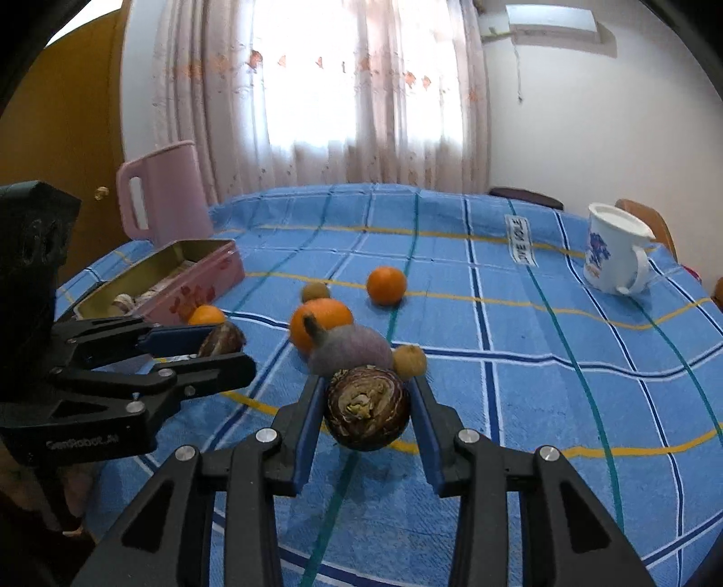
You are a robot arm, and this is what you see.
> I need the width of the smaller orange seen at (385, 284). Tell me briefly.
Maybe 3.6 centimetres.
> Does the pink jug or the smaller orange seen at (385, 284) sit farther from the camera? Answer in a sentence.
The pink jug is further.
